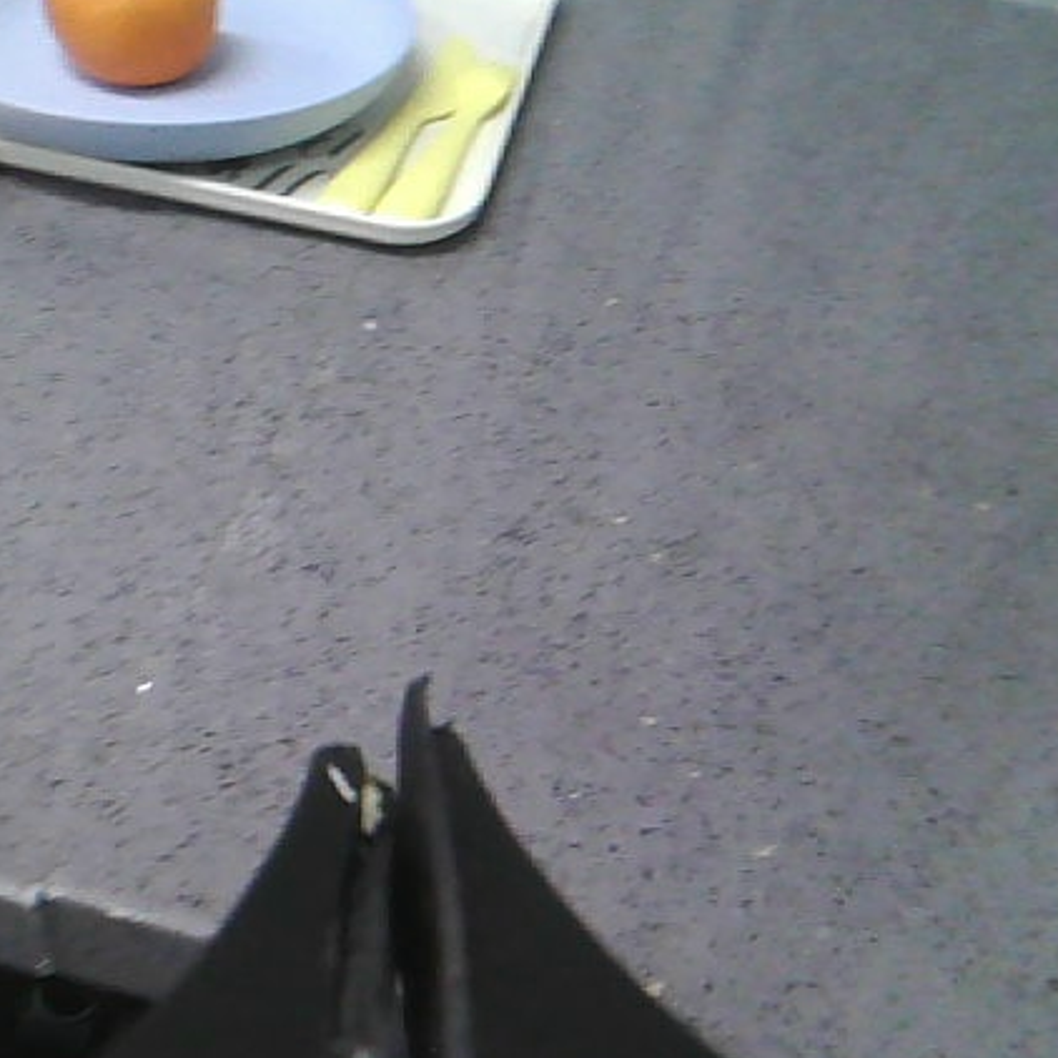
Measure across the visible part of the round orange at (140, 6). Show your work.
Physical size ≈ 6.8 cm
Endpoints: (46, 6), (216, 6)
Apparent size = 216 - 46 = 170 px
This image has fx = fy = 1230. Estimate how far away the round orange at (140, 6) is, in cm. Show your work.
Depth = focal length * physical size / apparent size = 1230 * 6.8 / 170 = 49.2 cm
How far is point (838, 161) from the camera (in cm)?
55.1
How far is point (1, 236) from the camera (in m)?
0.468
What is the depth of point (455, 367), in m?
0.431
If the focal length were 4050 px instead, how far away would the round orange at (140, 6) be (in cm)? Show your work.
Depth = focal length * physical size / apparent size = 4050 * 6.8 / 170 = 162.0 cm
